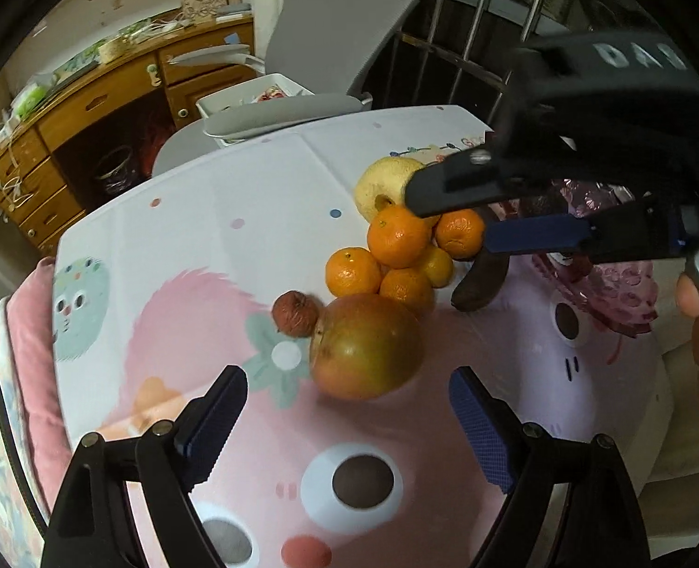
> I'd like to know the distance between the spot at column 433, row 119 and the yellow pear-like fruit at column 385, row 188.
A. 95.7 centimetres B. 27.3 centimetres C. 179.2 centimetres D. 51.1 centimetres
B
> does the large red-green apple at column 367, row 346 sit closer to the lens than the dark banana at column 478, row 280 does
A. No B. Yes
B
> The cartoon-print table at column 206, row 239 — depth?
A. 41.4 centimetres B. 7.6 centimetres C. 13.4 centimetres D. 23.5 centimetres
D
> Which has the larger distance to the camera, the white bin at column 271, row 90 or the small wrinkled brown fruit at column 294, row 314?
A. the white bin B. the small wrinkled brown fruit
A
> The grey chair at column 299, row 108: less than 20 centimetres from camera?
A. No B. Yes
A
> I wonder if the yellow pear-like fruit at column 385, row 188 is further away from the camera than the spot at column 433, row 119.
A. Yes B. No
B
